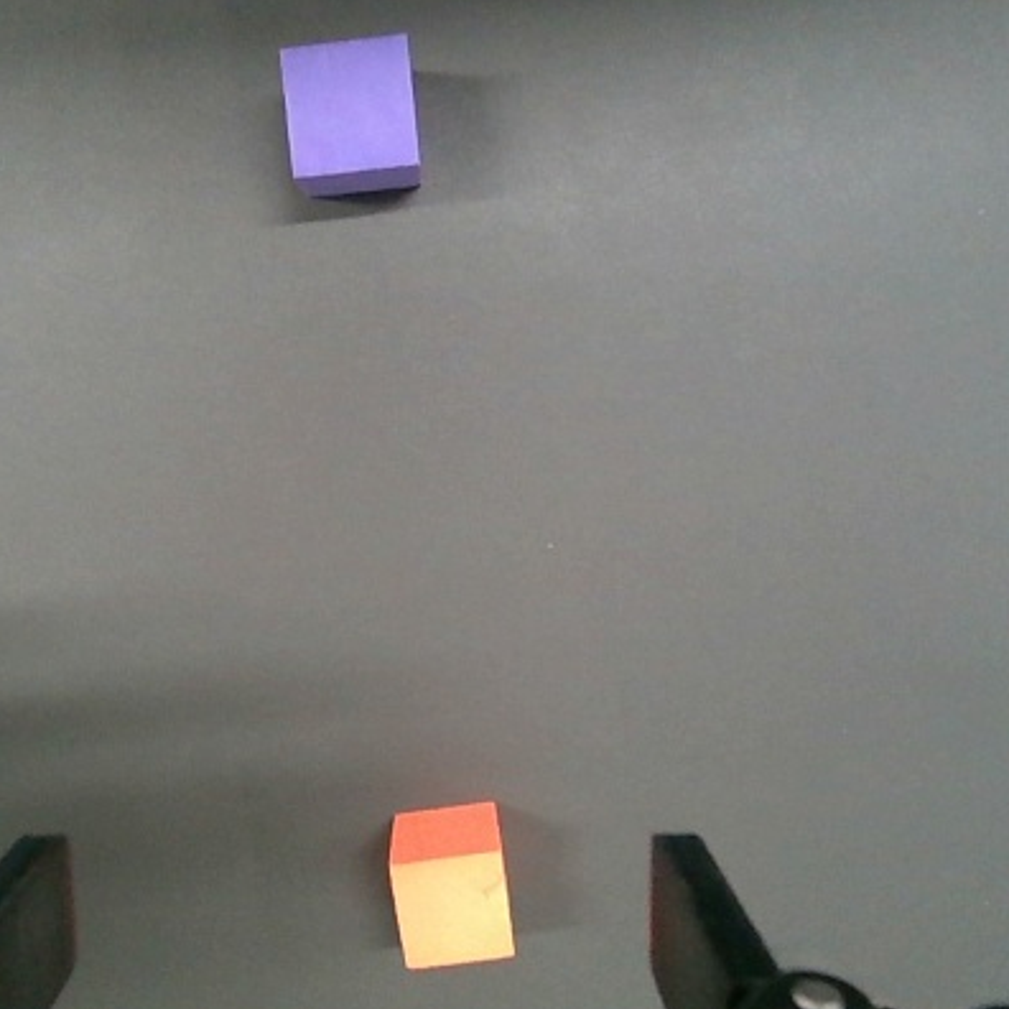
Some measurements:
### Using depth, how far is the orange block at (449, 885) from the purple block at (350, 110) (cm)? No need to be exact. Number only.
40

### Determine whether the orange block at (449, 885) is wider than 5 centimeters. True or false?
True

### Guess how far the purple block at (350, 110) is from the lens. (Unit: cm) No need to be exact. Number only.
48

